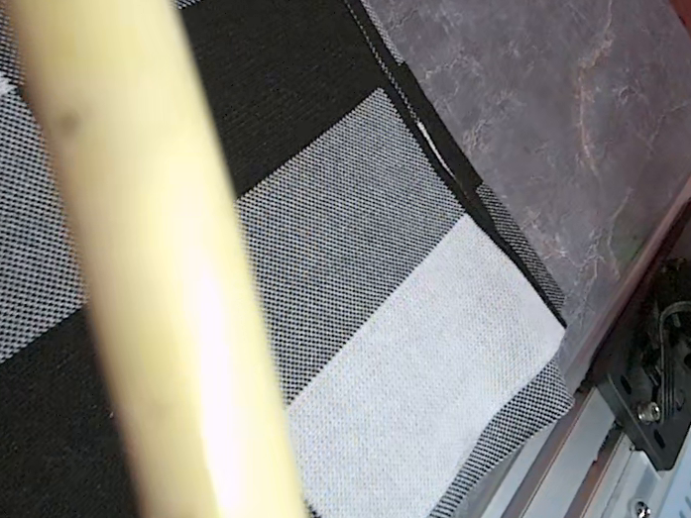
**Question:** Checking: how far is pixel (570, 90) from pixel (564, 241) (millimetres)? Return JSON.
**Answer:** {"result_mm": 109}

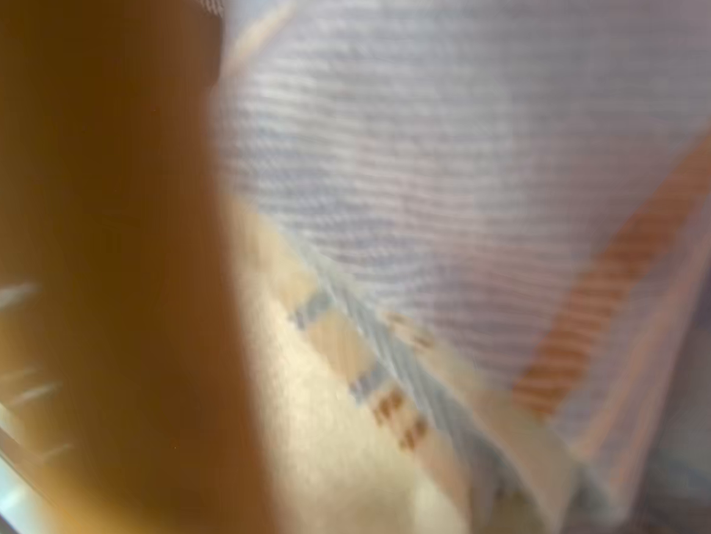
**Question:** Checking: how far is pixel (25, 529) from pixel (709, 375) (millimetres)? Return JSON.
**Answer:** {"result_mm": 244}

